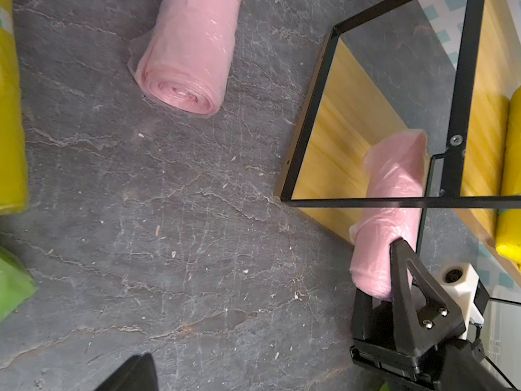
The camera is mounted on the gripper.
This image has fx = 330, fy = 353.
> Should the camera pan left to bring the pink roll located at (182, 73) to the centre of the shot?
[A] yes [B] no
[A]
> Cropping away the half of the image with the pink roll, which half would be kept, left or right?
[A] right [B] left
[A]
